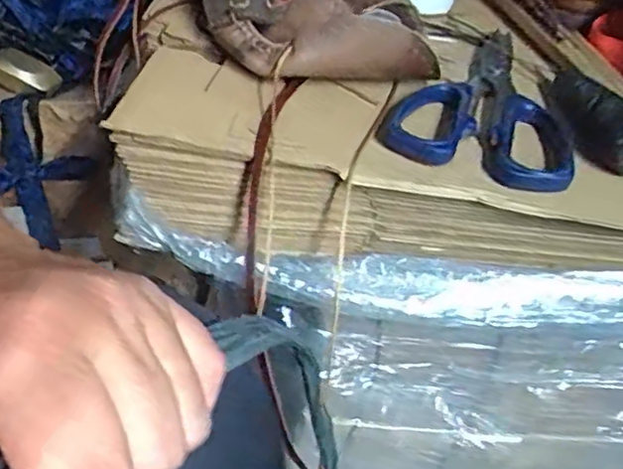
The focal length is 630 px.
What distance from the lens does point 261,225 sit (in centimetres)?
30.7

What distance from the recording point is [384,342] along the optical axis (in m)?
0.322

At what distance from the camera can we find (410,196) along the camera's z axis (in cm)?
29.4

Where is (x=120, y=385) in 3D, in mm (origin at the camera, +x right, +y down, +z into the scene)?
(-47, 37, 155)

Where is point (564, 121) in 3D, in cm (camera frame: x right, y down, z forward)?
(13.0, -5.8, 32.4)

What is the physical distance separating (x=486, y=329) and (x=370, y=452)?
0.129 metres

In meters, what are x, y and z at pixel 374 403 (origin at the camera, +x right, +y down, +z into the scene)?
(0.036, 0.097, 0.364)

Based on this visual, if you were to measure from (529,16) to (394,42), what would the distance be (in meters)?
0.163

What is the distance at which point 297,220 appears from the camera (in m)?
0.307

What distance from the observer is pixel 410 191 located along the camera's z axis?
0.963ft

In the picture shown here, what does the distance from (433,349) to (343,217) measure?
8.6 cm

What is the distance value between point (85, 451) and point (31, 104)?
0.412m

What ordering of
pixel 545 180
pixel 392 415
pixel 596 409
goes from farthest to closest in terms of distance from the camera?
pixel 392 415
pixel 596 409
pixel 545 180

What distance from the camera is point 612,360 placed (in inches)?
11.97

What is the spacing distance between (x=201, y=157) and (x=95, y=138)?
0.692 ft

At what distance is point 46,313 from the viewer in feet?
0.493

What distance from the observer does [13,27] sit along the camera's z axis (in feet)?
1.703

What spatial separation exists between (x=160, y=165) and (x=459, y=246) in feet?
0.496

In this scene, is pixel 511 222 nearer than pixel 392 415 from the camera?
Yes

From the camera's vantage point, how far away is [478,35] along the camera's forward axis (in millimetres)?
410

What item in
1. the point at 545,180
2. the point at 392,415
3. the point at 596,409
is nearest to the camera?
the point at 545,180

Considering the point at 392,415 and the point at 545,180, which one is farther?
the point at 392,415

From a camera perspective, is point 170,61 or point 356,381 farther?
point 170,61
